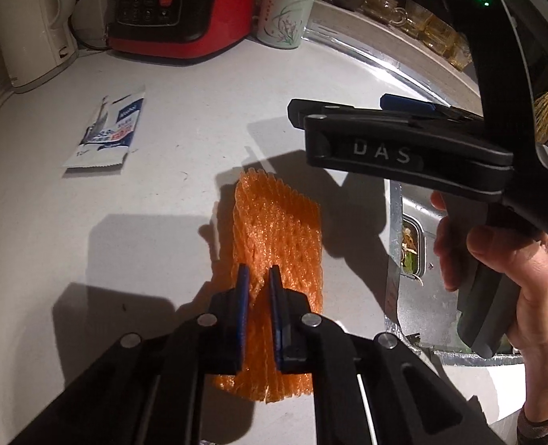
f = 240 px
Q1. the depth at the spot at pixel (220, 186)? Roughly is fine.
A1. The spot at pixel (220, 186) has a depth from the camera of 20 centimetres.

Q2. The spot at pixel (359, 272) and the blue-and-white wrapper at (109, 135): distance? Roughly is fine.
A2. Going straight from the spot at pixel (359, 272) to the blue-and-white wrapper at (109, 135) covers 27 centimetres.

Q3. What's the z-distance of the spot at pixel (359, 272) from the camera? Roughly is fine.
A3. In camera coordinates, the spot at pixel (359, 272) has a depth of 19 centimetres.

